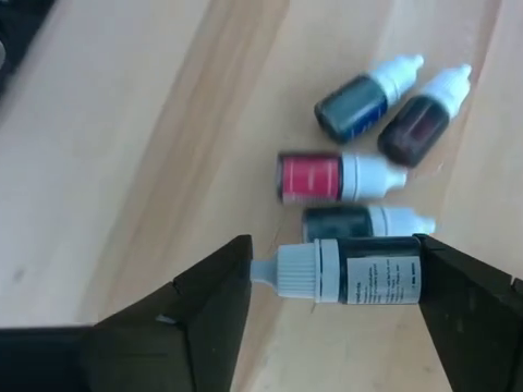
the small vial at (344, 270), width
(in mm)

I'd say 16 mm.

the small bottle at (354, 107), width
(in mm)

I'd say 17 mm.

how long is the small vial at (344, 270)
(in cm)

Looks like 4.5 cm.

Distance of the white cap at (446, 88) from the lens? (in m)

Looks like 0.137 m.

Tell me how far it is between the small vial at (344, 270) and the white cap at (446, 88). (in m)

Somewhere around 0.088 m.

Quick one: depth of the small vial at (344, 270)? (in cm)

Around 9.0 cm.

